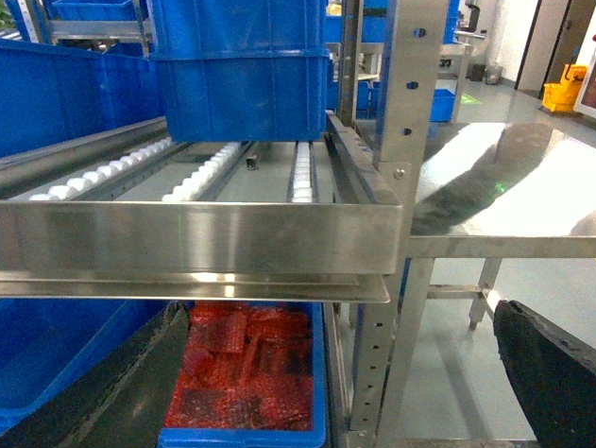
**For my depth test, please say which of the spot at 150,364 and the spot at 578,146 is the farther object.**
the spot at 578,146

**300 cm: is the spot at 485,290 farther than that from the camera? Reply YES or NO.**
NO

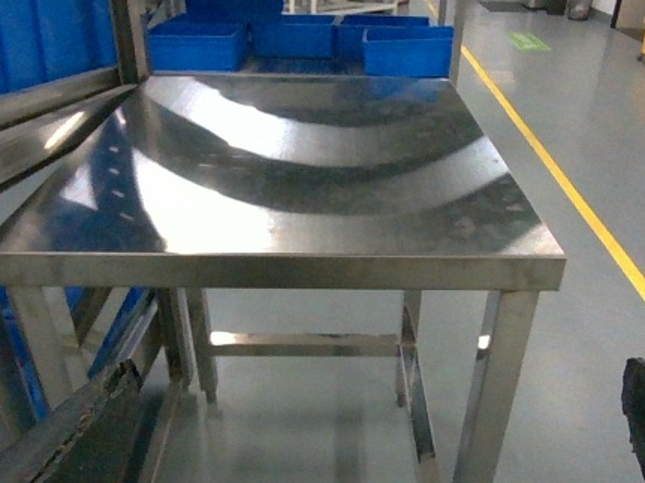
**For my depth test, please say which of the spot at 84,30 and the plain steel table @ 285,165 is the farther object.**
the spot at 84,30

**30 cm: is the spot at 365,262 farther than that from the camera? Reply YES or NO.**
YES

